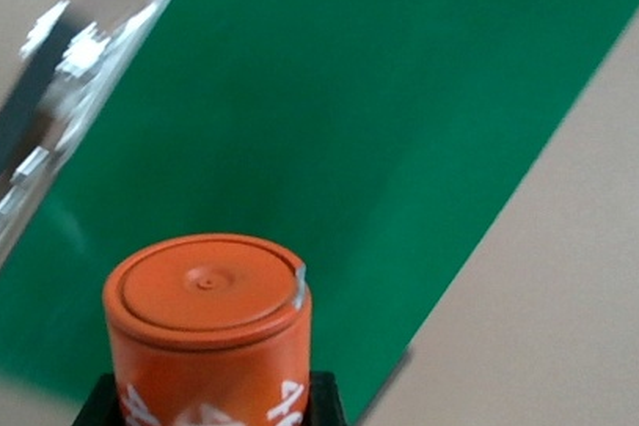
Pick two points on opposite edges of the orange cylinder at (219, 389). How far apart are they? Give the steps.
Physical span ≈ 4.2 cm
Opposite edges: (118, 389), (308, 389)
Span in pixels = 308 - 118 = 190 px
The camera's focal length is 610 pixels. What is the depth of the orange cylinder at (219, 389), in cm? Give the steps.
Depth = focal length · physical span / span in pixels = 610 · 4.2 / 190 = 13.5 cm
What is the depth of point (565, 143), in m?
0.32
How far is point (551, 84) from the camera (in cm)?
22.0
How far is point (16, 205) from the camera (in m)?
0.20
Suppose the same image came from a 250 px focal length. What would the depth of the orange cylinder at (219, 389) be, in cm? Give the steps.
Depth = focal length · physical span / span in pixels = 250 · 4.2 / 190 = 5.5 cm
